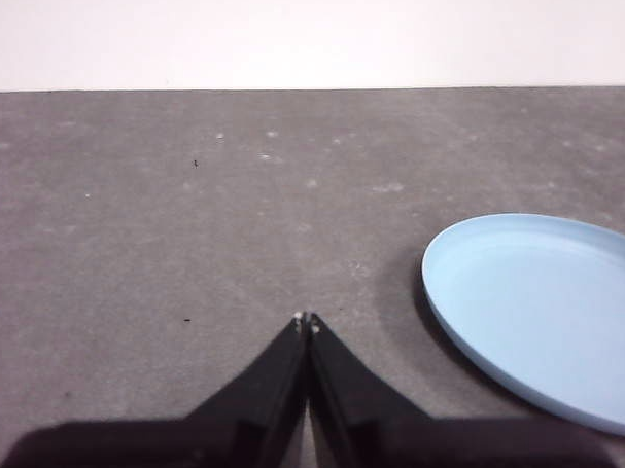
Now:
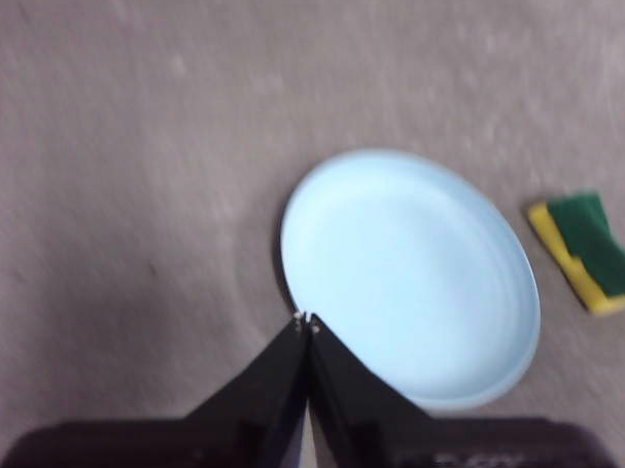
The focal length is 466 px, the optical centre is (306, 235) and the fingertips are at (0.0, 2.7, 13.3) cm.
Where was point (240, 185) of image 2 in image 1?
[375, 255]
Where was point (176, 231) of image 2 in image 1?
[320, 288]
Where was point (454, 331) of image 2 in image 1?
out of view
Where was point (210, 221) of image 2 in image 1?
[351, 281]
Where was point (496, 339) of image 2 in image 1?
out of view
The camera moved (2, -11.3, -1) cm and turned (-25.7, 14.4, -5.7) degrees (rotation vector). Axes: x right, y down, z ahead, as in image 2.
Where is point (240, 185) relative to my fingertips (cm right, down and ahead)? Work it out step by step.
Same point in image 1: (375, 255)
Lens distortion: small
With the camera's turn undone = (375, 255) rotated by (25.7, -14.4, 5.7) degrees = (265, 36)
Shift in y = 36 - 185 = -149 px
Pixels from centre = 36 - 235 = -199 px
Depth = (focal length · move down - pixels from centre · move ahead) / shift = (466 · (-11.3) - (-199) · (-1)) / (-149) = (-5265.8 - 199) / (-149) = -5464.8 / (-149) = 36.7 cm
Right of the camera = (x - centre x) · depth / focal length = (240 - 306) · 36.7 / 466 = -5.2 cm
Down from the camera = (y - centre y) · depth / focal length = (185 - 235) · 36.7 / 466 = -3.9 cm
From the fingertips = (right, down, depth) - fingertips = (-5.2, -3.9, 36.7) - (0.0, 2.7, 13.3) = (-5.2, -6.6, 23.4) cm
Would the fingertips close on that exact spot? no
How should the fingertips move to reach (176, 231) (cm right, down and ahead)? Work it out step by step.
Same point in image 1: (320, 288)
Lens distortion: small
With the camera's turn undone = (320, 288) rotated by (25.7, -14.4, 5.7) degrees = (202, 65)
Shift in y = 65 - 231 = -166 px
Pixels from centre = 65 - 235 = -170 px
Depth = (focal length · move down - pixels from centre · move ahead) / shift = (466 · (-11.3) - (-170) · (-1)) / (-166) = (-5265.8 - 170) / (-166) = -5435.8 / (-166) = 32.7 cm
Right of the camera = (x - centre x) · depth / focal length = (176 - 306) · 32.7 / 466 = -9.1 cm
Down from the camera = (y - centre y) · depth / focal length = (231 - 235) · 32.7 / 466 = -0.3 cm
From the fingertips = (right, down, depth) - fingertips = (-9.1, -0.3, 32.7) - (0.0, 2.7, 13.3) = (-9.1, -3.0, 19.4) cm
Would the fingertips close on that exact spot? no
